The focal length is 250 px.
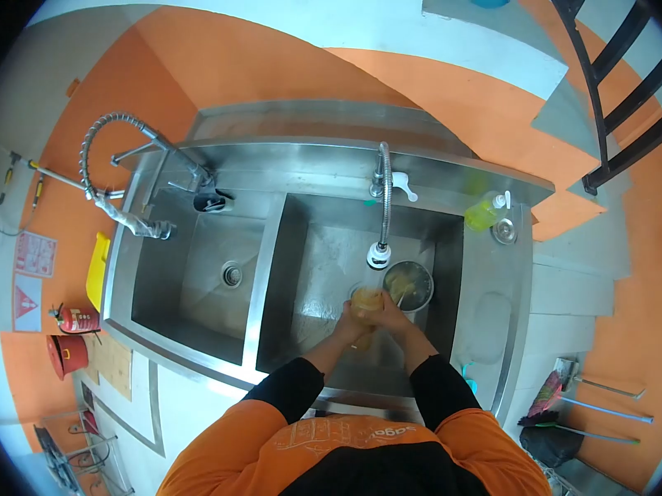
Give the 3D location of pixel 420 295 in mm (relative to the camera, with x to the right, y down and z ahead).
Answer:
(314, 168, 847)

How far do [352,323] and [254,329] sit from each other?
0.861 ft

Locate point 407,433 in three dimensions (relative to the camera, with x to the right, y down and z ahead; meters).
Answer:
(0.102, 0.254, 0.267)

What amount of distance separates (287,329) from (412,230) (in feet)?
1.975

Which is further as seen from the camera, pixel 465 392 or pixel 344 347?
pixel 344 347

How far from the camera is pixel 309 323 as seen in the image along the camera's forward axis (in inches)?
35.89

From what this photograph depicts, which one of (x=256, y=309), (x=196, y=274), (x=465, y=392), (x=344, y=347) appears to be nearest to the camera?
(x=465, y=392)

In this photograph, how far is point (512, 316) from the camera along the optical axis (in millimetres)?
539

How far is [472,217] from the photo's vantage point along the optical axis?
1.900 feet

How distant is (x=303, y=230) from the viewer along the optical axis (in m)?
0.951

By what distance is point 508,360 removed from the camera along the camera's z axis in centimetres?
51.3

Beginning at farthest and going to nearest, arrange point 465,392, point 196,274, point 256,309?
1. point 196,274
2. point 256,309
3. point 465,392

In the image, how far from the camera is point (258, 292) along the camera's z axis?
64.7cm

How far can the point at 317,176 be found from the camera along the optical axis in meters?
0.702

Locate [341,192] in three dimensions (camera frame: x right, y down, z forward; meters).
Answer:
(0.029, -0.154, 0.688)

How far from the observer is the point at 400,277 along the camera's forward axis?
2.839 ft

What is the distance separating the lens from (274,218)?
69.0 centimetres

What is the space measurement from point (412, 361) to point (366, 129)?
1653 mm

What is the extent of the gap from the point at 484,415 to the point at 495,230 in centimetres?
49.8

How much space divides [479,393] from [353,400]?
0.347 m

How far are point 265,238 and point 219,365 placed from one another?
0.395 m
